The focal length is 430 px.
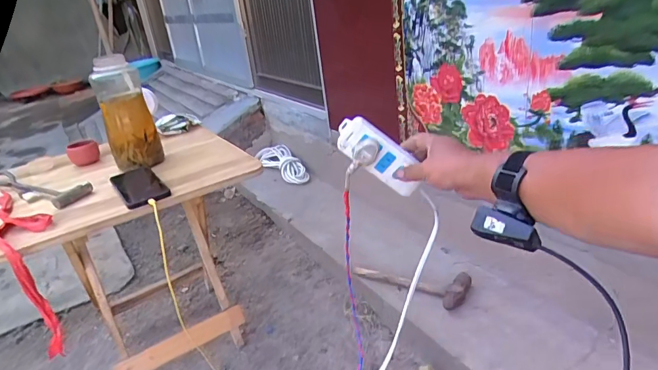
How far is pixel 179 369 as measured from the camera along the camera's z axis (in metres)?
1.033

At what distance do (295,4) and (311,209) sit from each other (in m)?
0.738

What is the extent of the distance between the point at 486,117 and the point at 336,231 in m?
0.621

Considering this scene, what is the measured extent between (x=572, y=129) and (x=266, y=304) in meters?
0.878

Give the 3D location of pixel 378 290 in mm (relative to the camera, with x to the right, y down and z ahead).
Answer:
(129, 275, 1114)

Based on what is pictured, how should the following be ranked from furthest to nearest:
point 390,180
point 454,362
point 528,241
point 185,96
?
point 185,96
point 454,362
point 390,180
point 528,241

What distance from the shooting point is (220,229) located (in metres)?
1.623

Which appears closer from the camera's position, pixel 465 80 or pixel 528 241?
pixel 528 241

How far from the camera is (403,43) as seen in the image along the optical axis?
1127mm

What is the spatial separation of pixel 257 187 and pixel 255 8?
78.7 centimetres

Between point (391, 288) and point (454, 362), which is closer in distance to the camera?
point (454, 362)

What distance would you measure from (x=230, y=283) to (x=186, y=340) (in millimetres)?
337

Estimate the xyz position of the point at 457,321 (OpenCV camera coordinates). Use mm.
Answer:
(292, 310, 978)

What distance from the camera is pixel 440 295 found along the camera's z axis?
3.393 ft

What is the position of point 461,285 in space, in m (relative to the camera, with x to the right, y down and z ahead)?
(0.314, 0.239, 1.020)

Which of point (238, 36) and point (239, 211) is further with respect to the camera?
point (238, 36)

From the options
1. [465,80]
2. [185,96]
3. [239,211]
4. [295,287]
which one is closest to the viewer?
[465,80]

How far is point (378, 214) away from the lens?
1352 mm

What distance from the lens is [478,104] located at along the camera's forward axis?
3.231 ft

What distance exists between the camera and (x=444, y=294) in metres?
1.015

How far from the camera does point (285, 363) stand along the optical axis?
40.10 inches

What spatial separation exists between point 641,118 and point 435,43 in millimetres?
495

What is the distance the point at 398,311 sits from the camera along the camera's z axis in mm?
1059
